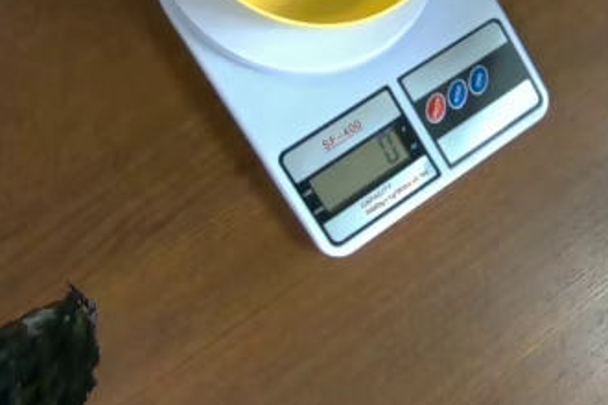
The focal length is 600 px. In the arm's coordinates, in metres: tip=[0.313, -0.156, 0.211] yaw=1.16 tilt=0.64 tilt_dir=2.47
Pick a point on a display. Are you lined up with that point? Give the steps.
Display: pixel (378, 155)
Going straight down, the gripper lands at: (298, 258)
Offset right in the image ≈ 0.038 m
Offset up in the image ≈ 0.054 m
Image right, in the arm's axes = (cos(yaw), sin(yaw)) = (cos(1.16), sin(1.16)) = (0.399, 0.917)
Image up, in the arm's axes = (-sin(yaw), cos(yaw)) = (-0.917, 0.399)
Move = offset right * image right + offset up * image up = 0.038 * (0.399, 0.917) + 0.054 * (-0.917, 0.399) = (-0.034, 0.056) m
Target = tip + move = (0.313, -0.156) + (-0.034, 0.056) = (0.279, -0.100) m
Length of the move = sqrt((-0.034)^2 + 0.056^2) = 0.066 m
Lined up (within 0.02 m)? 0.066 >= 0.02, so no
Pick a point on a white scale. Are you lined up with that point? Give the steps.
White scale: pixel (378, 104)
Going straight down, the gripper lands at: (298, 258)
Offset right in the image ≈ 0.037 m
Offset up in the image ≈ 0.080 m
Image right, in the arm's axes = (cos(yaw), sin(yaw)) = (cos(1.16), sin(1.16)) = (0.399, 0.917)
Image up, in the arm's axes = (-sin(yaw), cos(yaw)) = (-0.917, 0.399)
Move = offset right * image right + offset up * image up = 0.037 * (0.399, 0.917) + 0.080 * (-0.917, 0.399) = (-0.059, 0.066) m
Target = tip + move = (0.313, -0.156) + (-0.059, 0.066) = (0.254, -0.090) m
Length of the move = sqrt((-0.059)^2 + 0.066^2) = 0.089 m
Lined up (within 0.02 m)? 0.089 >= 0.02, so no
